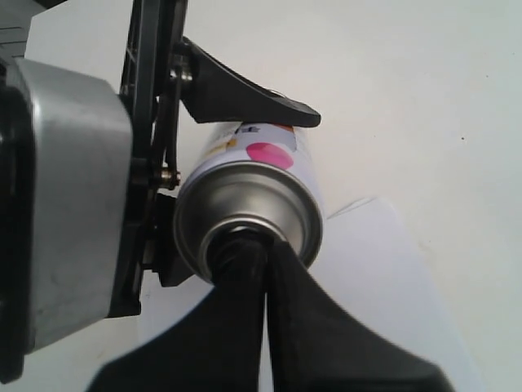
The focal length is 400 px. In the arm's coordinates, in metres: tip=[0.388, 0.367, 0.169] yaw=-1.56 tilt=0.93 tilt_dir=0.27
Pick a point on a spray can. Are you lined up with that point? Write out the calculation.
Spray can: pixel (263, 171)
Spot straight below the gripper: (346, 363)
Gap right in the image ≈ 0.000 m
Gap up in the image ≈ 0.042 m
Image right, in the arm's axes = (cos(yaw), sin(yaw)) = (cos(-1.56), sin(-1.56)) = (0.011, -1.000)
Image up, in the arm's axes = (-sin(yaw), cos(yaw)) = (1.000, 0.011)
Move = gap right · image right + gap up · image up = 0.000 · (0.011, -1.000) + 0.042 · (1.000, 0.011) = (0.042, 0.000) m
Target = tip + move = (0.388, 0.367) + (0.042, 0.000) = (0.430, 0.367) m
Distance to move = √(0.042² + 0.000²) = 0.042 m
Lined up (within 0.02 m)? 0.042 ≥ 0.02, so no
